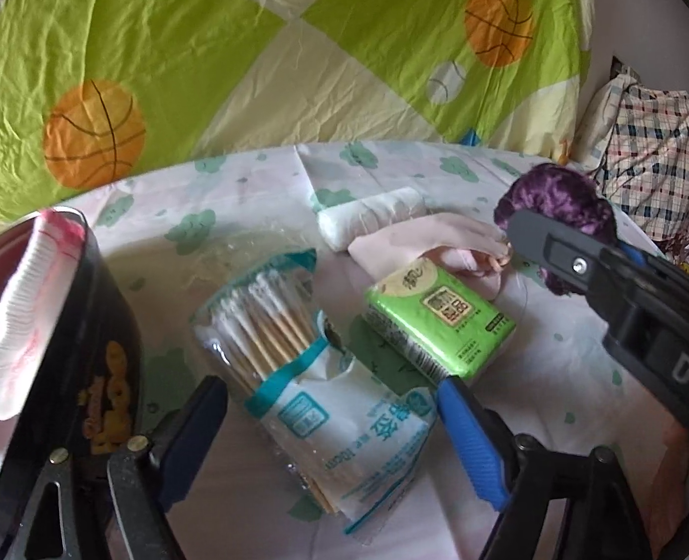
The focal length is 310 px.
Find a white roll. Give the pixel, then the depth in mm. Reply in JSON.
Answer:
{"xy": [370, 216], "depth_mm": 204}

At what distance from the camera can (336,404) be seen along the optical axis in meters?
0.10

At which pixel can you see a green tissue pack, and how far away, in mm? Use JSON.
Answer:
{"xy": [440, 321], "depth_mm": 137}

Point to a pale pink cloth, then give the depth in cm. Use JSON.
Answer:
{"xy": [430, 246], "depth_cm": 17.8}

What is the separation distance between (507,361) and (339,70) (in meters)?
0.36

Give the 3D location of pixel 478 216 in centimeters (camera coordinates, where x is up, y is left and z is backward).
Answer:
(6.0, -12.5, -26.1)

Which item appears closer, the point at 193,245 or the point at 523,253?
the point at 523,253

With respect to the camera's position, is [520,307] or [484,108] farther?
[484,108]

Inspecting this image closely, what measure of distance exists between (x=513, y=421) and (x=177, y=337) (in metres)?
0.19

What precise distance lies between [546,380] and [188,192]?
13.71 inches

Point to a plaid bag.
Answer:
(656, 166)

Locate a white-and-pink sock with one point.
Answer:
[25,316]

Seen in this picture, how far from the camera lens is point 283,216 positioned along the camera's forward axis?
24.5 centimetres

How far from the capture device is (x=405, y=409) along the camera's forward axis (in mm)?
100

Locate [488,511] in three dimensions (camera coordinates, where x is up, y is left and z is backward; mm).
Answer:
(-99, -65, -94)

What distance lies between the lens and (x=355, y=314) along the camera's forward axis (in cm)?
17.2

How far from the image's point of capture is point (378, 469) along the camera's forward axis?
0.09 m

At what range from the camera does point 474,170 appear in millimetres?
347

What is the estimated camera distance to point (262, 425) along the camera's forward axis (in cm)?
10.0

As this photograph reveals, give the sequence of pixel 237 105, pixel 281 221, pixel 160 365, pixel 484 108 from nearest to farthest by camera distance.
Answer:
pixel 160 365 < pixel 281 221 < pixel 237 105 < pixel 484 108

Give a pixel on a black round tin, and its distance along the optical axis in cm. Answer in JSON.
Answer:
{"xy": [75, 346], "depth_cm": 8.1}

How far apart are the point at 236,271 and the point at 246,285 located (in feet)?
0.26

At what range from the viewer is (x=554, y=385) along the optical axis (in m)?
0.14
